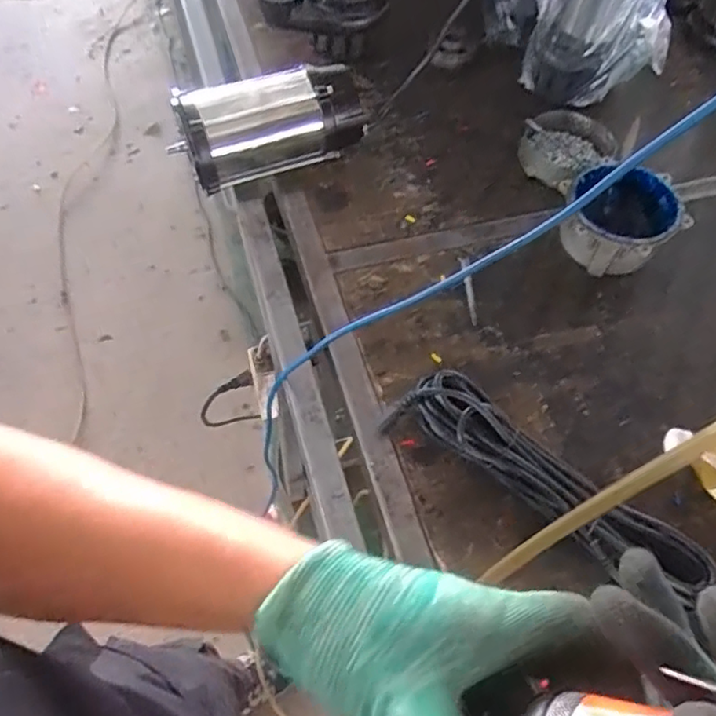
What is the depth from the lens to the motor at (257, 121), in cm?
85.8
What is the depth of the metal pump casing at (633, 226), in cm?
82.5
